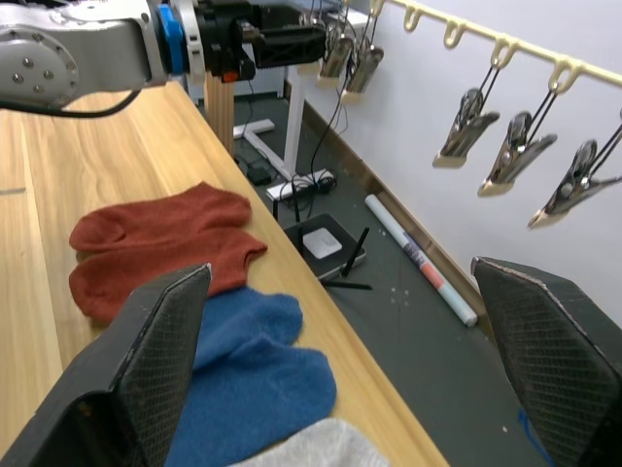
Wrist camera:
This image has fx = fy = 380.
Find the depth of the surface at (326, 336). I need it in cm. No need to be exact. 38
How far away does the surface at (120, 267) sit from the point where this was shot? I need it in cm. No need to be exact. 38
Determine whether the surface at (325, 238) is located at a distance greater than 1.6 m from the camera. no
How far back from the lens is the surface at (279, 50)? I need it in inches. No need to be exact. 13
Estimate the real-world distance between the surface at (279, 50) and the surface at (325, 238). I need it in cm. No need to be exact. 90
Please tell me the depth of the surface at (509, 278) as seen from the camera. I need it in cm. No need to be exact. 9
